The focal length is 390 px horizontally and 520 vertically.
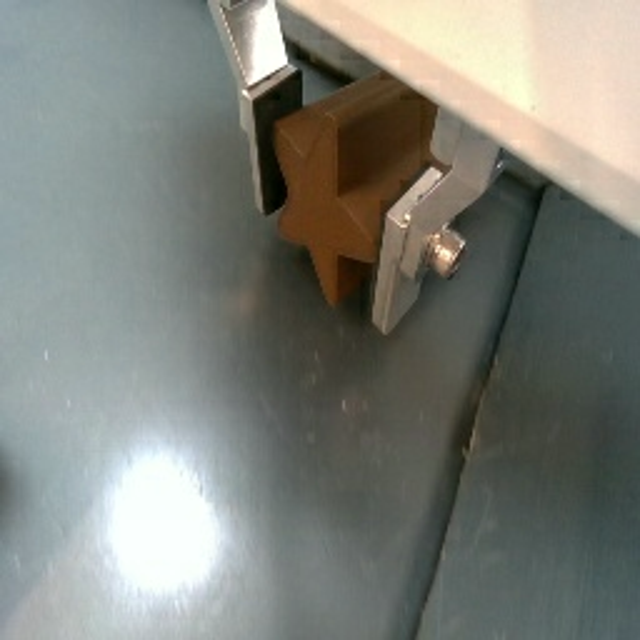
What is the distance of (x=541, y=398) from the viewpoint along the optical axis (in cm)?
12.4

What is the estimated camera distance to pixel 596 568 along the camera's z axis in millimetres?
90

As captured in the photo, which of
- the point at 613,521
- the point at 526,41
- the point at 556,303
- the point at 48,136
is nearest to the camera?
the point at 526,41

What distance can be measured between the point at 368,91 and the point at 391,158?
1.8 cm

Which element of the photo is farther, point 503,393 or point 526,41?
point 503,393

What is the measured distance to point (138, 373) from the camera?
134mm

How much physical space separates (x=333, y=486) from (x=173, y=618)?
54 millimetres

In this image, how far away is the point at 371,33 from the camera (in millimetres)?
79

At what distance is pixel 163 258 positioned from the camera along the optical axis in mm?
157

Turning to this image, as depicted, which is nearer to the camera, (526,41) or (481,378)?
(526,41)

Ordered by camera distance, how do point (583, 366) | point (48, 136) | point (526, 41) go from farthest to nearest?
point (48, 136)
point (583, 366)
point (526, 41)

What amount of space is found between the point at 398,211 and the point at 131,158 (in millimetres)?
135

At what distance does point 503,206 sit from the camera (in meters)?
0.199

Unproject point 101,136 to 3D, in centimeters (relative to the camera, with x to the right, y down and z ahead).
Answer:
(-10.0, -6.5, 18.2)

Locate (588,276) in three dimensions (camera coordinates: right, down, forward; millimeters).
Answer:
(103, -12, 144)

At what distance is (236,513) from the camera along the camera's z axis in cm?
11.9

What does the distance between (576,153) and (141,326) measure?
134 millimetres

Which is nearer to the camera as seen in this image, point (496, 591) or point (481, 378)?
point (496, 591)

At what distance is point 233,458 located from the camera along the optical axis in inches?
4.97

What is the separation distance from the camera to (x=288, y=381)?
14.0 centimetres

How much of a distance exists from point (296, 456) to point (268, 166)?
0.078 meters

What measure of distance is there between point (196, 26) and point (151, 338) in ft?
0.548

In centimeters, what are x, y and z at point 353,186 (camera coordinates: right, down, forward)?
(1.3, -3.1, 12.2)
